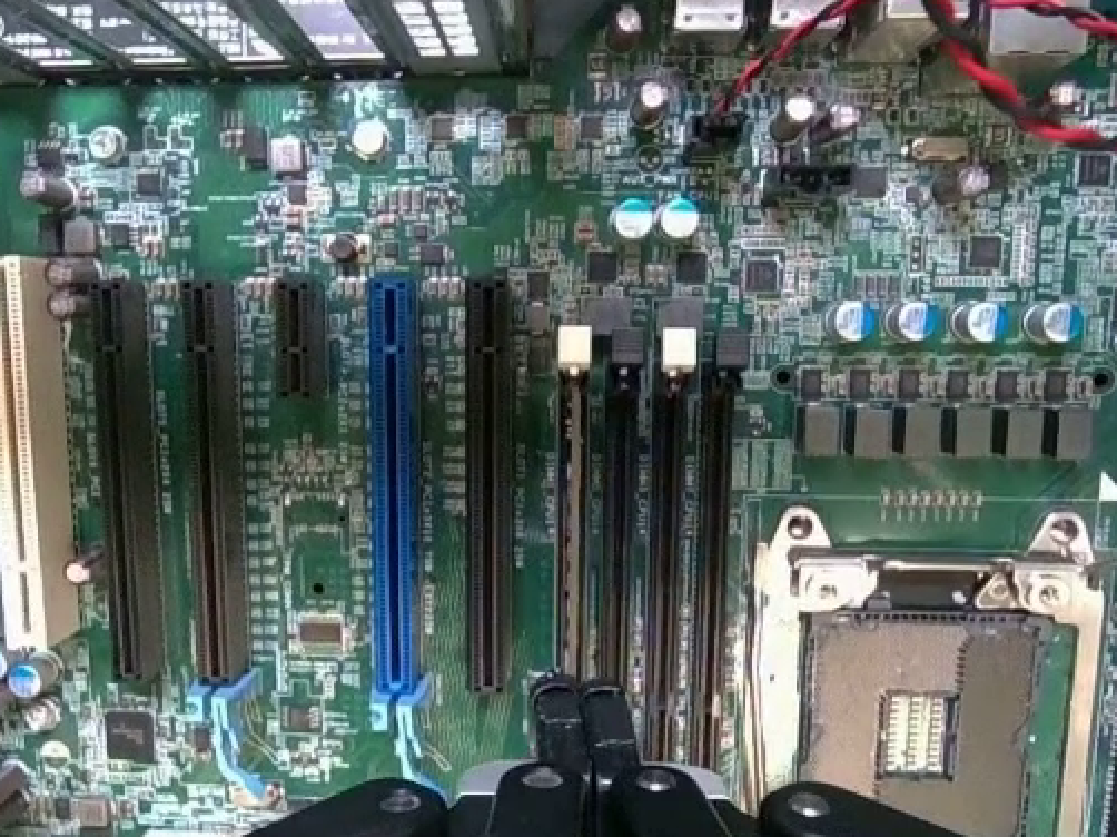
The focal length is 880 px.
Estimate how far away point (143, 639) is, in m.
0.199
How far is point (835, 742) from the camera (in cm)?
19.5
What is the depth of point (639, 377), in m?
0.177
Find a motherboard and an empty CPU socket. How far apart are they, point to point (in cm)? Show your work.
Motherboard: at (325, 194), depth ≈ 18.9 cm
Empty CPU socket: at (935, 706), depth ≈ 19.4 cm
Offset in the image plane ≈ 17.5 cm
Depth offset = 19.4 - 18.9 = 0.5 cm
Total distance = √(offset in the image plane² + depth offset²) = √(17.5² + 0.5²) = 17.5 cm
